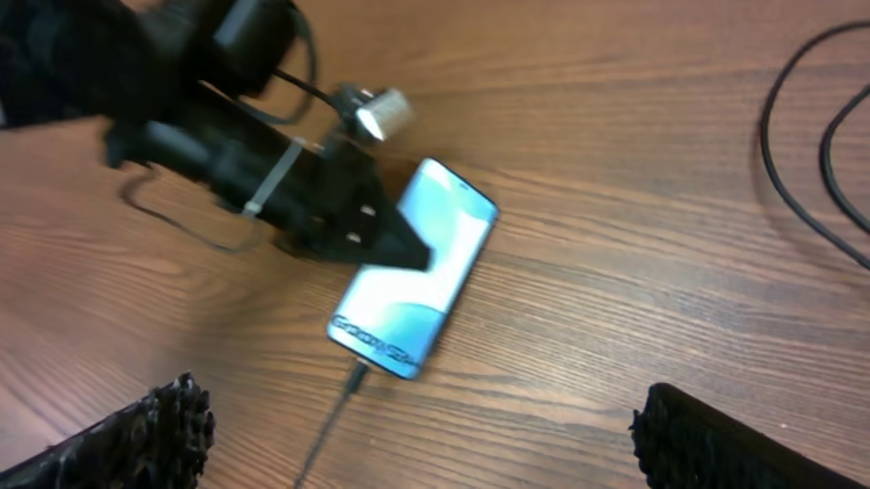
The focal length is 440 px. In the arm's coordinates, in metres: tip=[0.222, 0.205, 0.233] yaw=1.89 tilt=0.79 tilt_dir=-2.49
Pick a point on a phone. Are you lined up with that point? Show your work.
Phone: at (390, 314)
Where the gripper would land if lowered vertically: (539, 391)
Error right in the picture: about -0.100 m
Error up in the picture: about 0.054 m
Picture right, in the arm's axes = (cos(yaw), sin(yaw)) = (cos(1.89), sin(1.89)) = (-0.314, 0.949)
Picture up, in the arm's axes = (-sin(yaw), cos(yaw)) = (-0.949, -0.314)
Move = error right * picture right + error up * picture up = -0.100 * (-0.314, 0.949) + 0.054 * (-0.949, -0.314) = (-0.020, -0.112) m
New position = tip + move = (0.222, 0.205) + (-0.020, -0.112) = (0.202, 0.093) m
Length of the move = sqrt((-0.020)^2 + (-0.112)^2) = 0.114 m
Lined up (within 0.02 m)? 0.114 >= 0.02, so no
